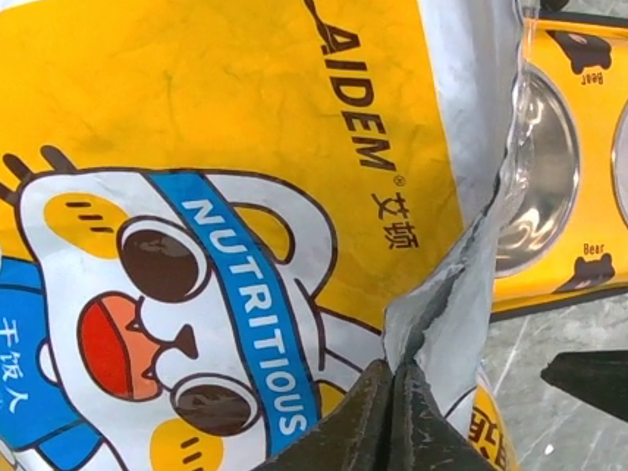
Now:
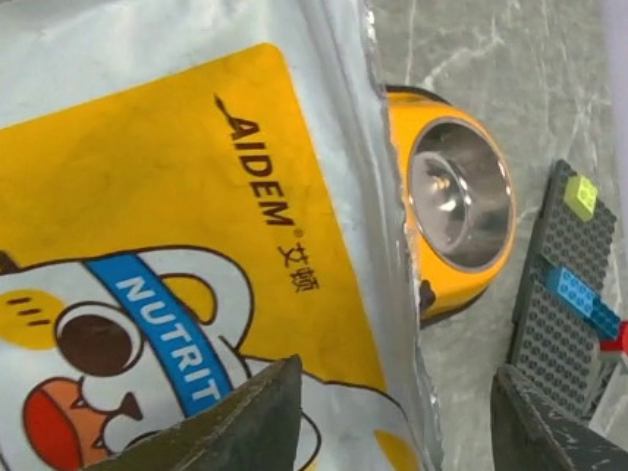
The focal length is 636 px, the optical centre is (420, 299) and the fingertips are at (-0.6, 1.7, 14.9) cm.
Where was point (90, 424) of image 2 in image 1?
[143, 351]
